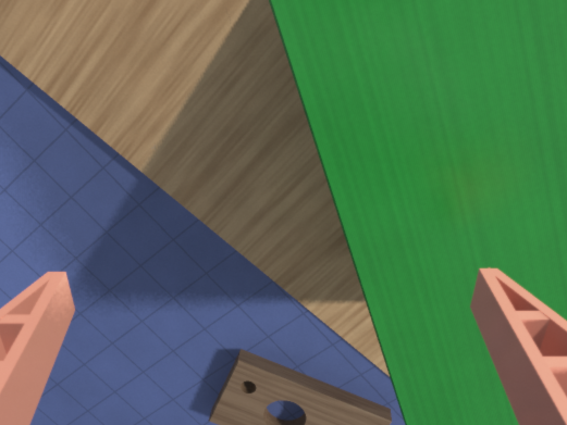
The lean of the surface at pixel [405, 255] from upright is 90°.
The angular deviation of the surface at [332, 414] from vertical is 90°.
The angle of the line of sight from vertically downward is 24°.
